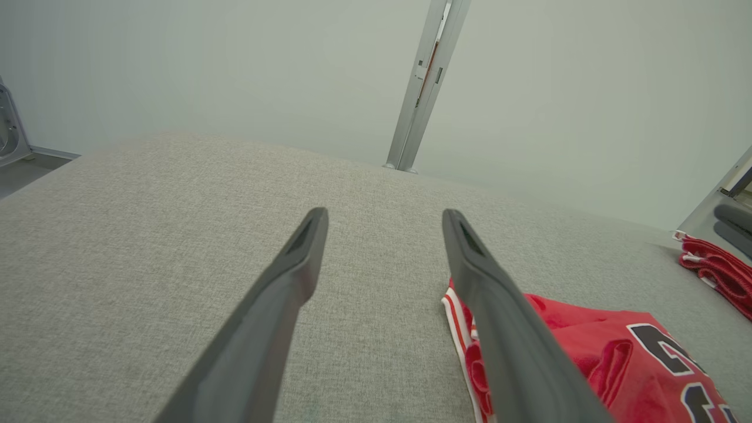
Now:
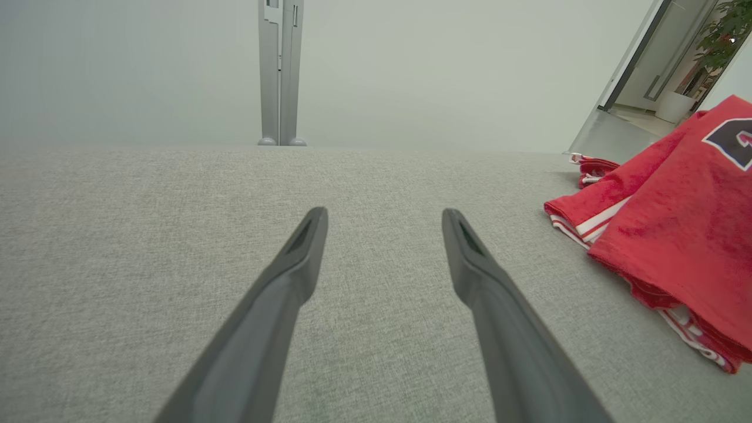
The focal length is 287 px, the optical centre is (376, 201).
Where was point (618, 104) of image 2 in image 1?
[749, 192]
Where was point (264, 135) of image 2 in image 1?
[388, 161]
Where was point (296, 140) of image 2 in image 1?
[411, 169]
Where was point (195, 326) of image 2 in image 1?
[396, 274]
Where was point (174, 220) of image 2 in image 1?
[371, 211]
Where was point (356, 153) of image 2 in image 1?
[477, 191]
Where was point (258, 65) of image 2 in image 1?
[399, 107]
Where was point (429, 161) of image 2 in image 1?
[537, 210]
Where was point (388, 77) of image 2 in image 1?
[502, 131]
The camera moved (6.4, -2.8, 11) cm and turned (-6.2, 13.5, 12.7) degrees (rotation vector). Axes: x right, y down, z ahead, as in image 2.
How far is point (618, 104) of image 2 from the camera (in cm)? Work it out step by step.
Match in image 1: (749, 192)
Lens distortion: too large to triangulate
Estimated depth ≈ 359.5 cm
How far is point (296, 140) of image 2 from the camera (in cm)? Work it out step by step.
Match in image 1: (411, 169)
Lens distortion: small
Without the rotation = (411, 169) rotated by (6.2, -13.5, -12.7) degrees = (332, 138)
Disparity in x = 332 - 296 = 36 px
Pixels from centre = 332 - 376 = -44 px
Depth = (focal length · move right - pixels from centre · move ahead) / disparity = (287 · 6.4 - (-44) · 11) / 36 = (1836.8 - (-484)) / 36 = 2320.8 / 36 = 64.5 cm
